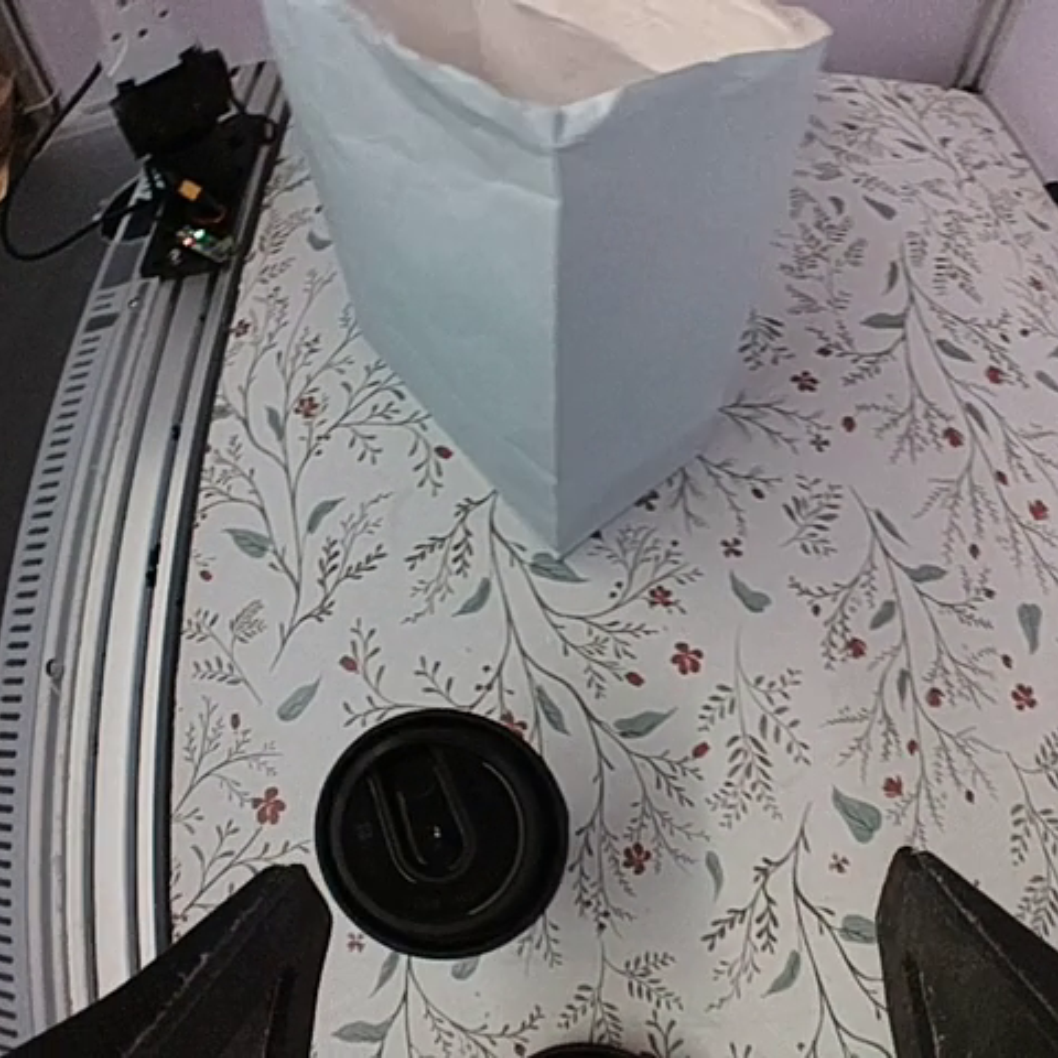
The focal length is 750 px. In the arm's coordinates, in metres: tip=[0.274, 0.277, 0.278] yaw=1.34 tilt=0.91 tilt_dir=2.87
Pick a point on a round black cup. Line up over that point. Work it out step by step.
Round black cup: pixel (439, 816)
Going straight down, the gripper lands at: (569, 887)
Gap right in the picture ~ -0.044 m
Gap up in the picture ~ 0.025 m
Picture right, in the arm's axes = (cos(yaw), sin(yaw)) = (cos(1.34), sin(1.34)) = (0.229, 0.973)
Picture up, in the arm's axes = (-sin(yaw), cos(yaw)) = (-0.973, 0.229)
Move = gap right * picture right + gap up * picture up = -0.044 * (0.229, 0.973) + 0.025 * (-0.973, 0.229) = (-0.034, -0.037) m
Goal = tip + move = (0.274, 0.277) + (-0.034, -0.037) = (0.240, 0.240) m
Length of the move = sqrt((-0.034)**2 + (-0.037)**2) = 0.050 m
Lined up to begin with (within 0.02 m)? 0.050 >= 0.02, so no
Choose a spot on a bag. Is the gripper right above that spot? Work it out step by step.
Bag: pixel (552, 177)
Going straight down, the gripper lands at: (569, 887)
Gap right in the picture ~ -0.007 m
Gap up in the picture ~ 0.169 m
Picture right, in the arm's axes = (cos(yaw), sin(yaw)) = (cos(1.34), sin(1.34)) = (0.229, 0.973)
Picture up, in the arm's axes = (-sin(yaw), cos(yaw)) = (-0.973, 0.229)
Move = gap right * picture right + gap up * picture up = -0.007 * (0.229, 0.973) + 0.169 * (-0.973, 0.229) = (-0.166, 0.032) m
Goal = tip + move = (0.274, 0.277) + (-0.166, 0.032) = (0.108, 0.309) m
Length of the move = sqrt((-0.166)**2 + 0.032**2) = 0.169 m
Lined up (within 0.02 m)? 0.169 >= 0.02, so no
